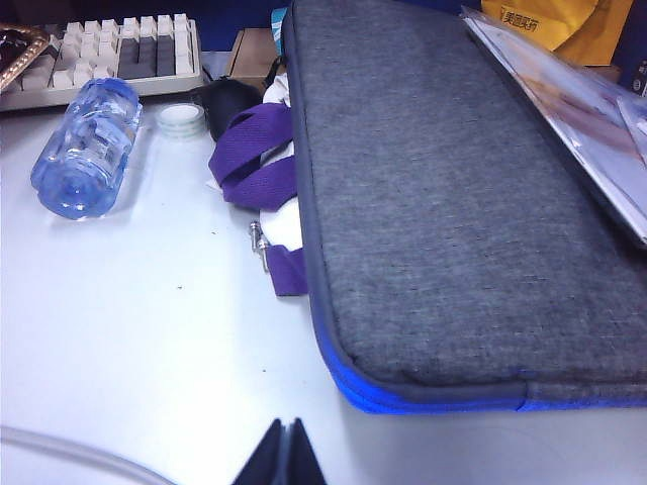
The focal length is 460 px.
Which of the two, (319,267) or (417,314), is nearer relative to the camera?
(417,314)

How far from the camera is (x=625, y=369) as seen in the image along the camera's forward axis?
0.581 feet

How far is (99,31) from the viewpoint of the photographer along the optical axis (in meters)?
0.531

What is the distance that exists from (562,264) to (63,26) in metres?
0.593

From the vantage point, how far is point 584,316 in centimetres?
19.1

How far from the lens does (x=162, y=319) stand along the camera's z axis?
0.272m

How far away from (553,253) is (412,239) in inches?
2.56

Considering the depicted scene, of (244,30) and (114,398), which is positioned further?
(244,30)

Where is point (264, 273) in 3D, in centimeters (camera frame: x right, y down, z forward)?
(-4.3, 2.1, 30.1)

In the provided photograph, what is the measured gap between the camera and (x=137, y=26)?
544 millimetres

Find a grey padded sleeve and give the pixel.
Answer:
[455,193]

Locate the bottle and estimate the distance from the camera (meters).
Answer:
(89, 148), 0.330 meters

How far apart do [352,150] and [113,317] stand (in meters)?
0.175

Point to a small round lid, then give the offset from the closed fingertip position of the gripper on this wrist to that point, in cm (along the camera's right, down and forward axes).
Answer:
(183, 119), offset (-13.1, -15.4, 34.7)

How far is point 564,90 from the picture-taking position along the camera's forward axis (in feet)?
1.151

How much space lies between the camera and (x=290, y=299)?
282 mm

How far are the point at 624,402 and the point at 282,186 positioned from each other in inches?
8.66

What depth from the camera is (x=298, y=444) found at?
0.086 metres

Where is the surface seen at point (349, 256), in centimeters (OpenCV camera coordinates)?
(1.0, 0.7, 21.9)

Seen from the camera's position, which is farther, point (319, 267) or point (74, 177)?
point (74, 177)
